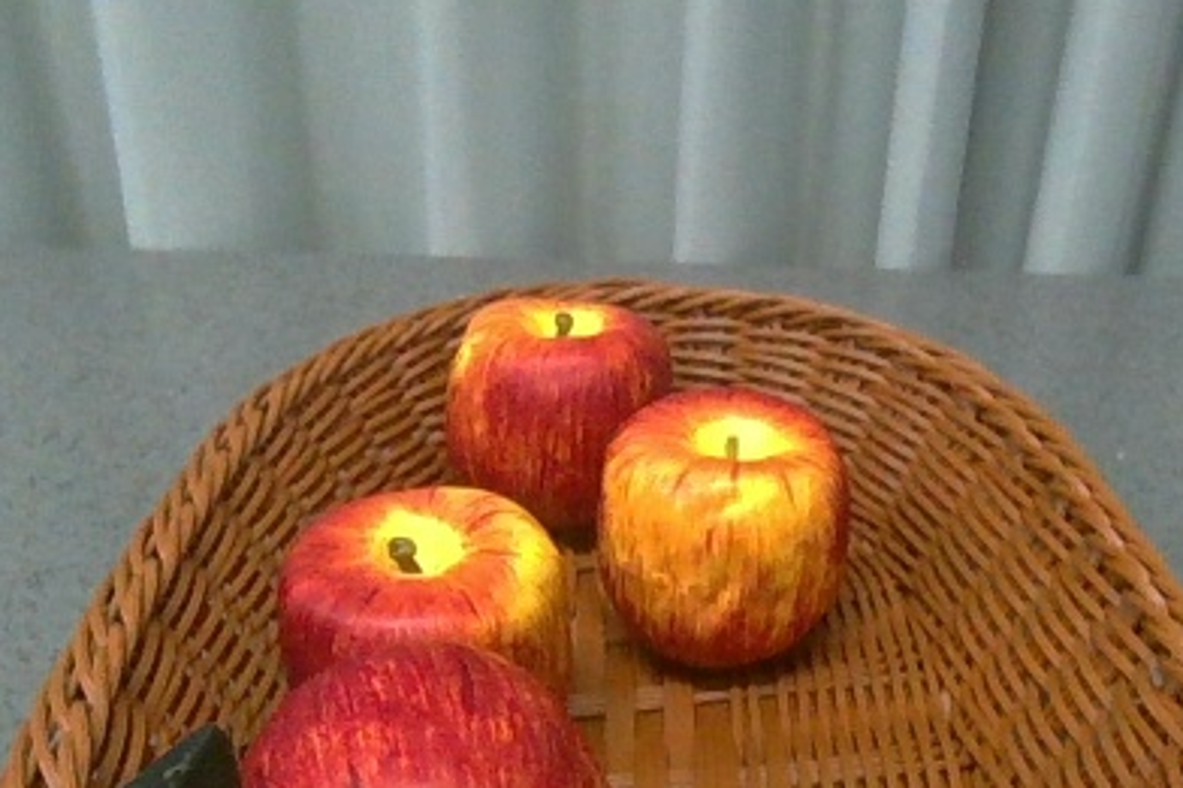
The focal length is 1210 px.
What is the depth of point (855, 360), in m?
0.395
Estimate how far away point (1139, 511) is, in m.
0.429
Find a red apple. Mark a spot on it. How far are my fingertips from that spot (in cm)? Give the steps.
Where the fingertips would meet: at (719, 740), depth ≈ 10.2 cm
Red apple: at (396, 566), depth ≈ 26.8 cm
Forward = object depth - fingertip depth = 26.8 - 10.2 = 16.6 cm
Right of the fingertips ≈ -5.7 cm
Down from the fingertips ≈ -0.4 cm
Total distance = sqrt(forward^2 + right^2 + down^2) = sqrt(16.6^2 + (-5.7)^2 + (-0.4)^2) = 17.6 cm
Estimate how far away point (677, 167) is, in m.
0.640
